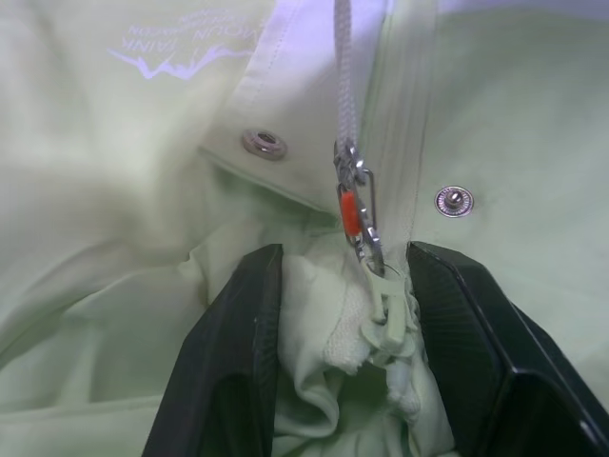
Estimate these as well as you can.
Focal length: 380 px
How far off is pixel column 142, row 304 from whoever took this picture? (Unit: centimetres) 8.4
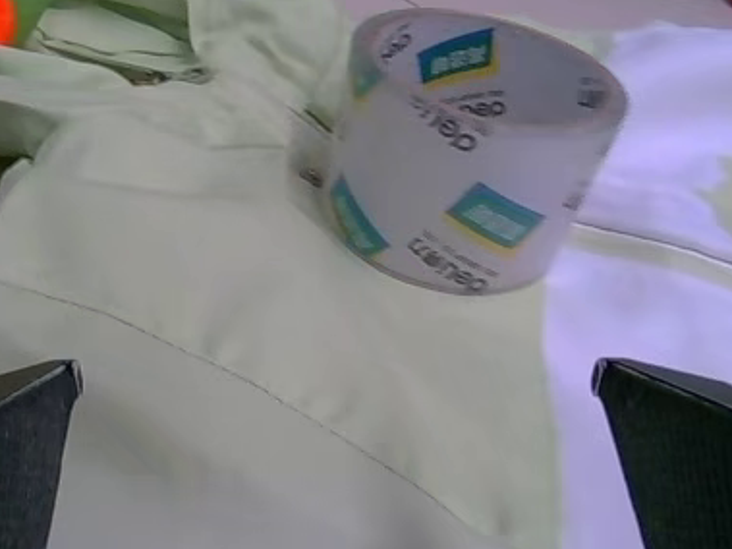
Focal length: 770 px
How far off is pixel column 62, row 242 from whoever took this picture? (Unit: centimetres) 16.5
